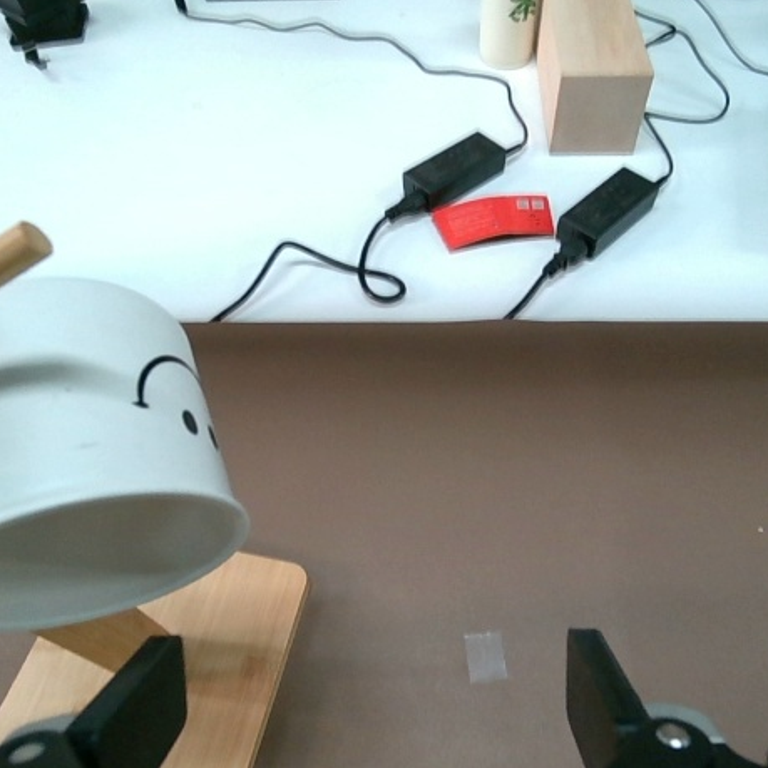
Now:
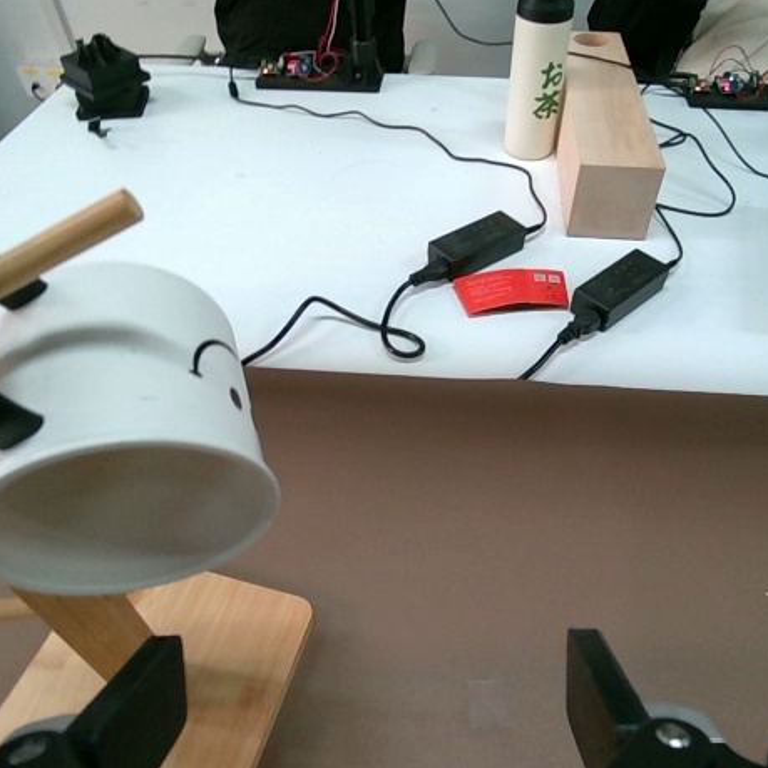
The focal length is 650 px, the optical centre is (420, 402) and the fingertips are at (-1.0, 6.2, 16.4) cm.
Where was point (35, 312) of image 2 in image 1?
out of view
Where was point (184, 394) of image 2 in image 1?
[129, 433]
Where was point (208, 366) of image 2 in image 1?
[155, 391]
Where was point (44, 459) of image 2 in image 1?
out of view
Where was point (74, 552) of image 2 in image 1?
[42, 586]
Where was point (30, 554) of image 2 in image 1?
out of view
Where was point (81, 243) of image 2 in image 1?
out of view
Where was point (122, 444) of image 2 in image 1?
[62, 505]
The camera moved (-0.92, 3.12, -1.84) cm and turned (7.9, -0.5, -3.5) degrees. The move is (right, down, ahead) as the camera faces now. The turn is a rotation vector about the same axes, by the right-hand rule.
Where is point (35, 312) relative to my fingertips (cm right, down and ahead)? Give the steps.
Match in image 1: out of view, so can't triangulate
Depth ~ 20.8 cm
Right of the camera = (x - centre x) * depth / focal length = (35 - 420) * 20.8 / 650 = -12.3 cm
Down from the camera = (y - centre y) * depth / focal length = (312 - 402) * 20.8 / 650 = -2.9 cm
From the fingertips = (right, down, depth) - fingertips = (-12.3, -2.9, 20.8) - (-1.0, 6.2, 16.4) = (-11.3, -9.1, 4.4) cm
Between the fingers? no
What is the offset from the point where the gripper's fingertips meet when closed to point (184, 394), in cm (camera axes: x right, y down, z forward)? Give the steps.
Match in image 1: (129, 433)
Lens distortion: small
Without the rotation = (129, 433) rotated by (-7.9, 0.5, 3.5) degrees = (128, 506)
Parallax in y = 506 - 394 = 112 px
Pixels from centre = 506 - 402 = 104 px
Depth = (focal length * move down - pixels from centre * move ahead) / parallax = (650 * 3.12 - 104 * (-1.84)) / 112 = (2028 - (-191.36)) / 112 = 2219.36 / 112 = 19.8 cm
Right of the camera = (x - centre x) * depth / focal length = (184 - 420) * 19.8 / 650 = -7.2 cm
Down from the camera = (y - centre y) * depth / focal length = (394 - 402) * 19.8 / 650 = -0.2 cm
From the fingertips = (right, down, depth) - fingertips = (-7.2, -0.2, 19.8) - (-1.0, 6.2, 16.4) = (-6.2, -6.4, 3.4) cm
Between the fingers? no
